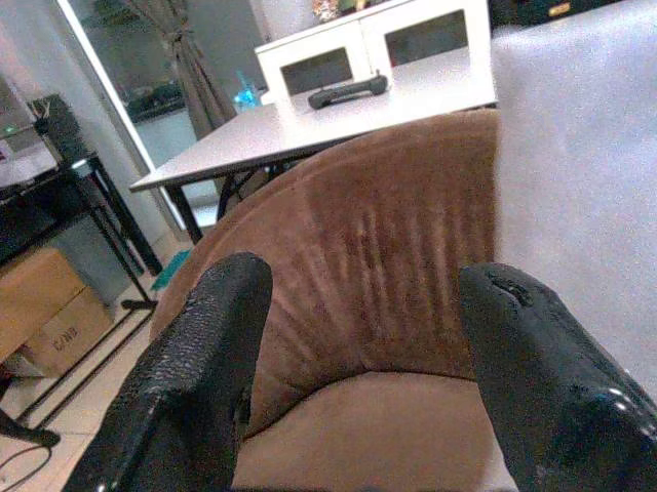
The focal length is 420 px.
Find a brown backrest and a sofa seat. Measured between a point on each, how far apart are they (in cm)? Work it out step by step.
Brown backrest: pixel (365, 231), depth ≈ 63.6 cm
Sofa seat: pixel (386, 431), depth ≈ 59.2 cm
Offset across the image ≈ 28.6 cm
Depth offset = 63.6 − 59.2 = 4.4 cm
Straight-line distance = √(offset across the image² + depth offset²) = √(28.6² + 4.4²) = 28.9 cm
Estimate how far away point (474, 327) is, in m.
0.089
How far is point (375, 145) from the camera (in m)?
0.655
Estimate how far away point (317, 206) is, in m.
0.663
